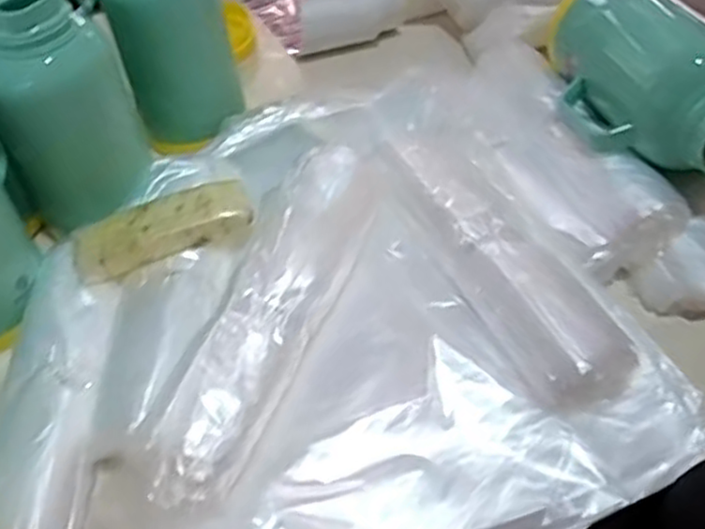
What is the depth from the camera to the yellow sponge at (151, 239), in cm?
70.4
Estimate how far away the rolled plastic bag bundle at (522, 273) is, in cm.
66.7
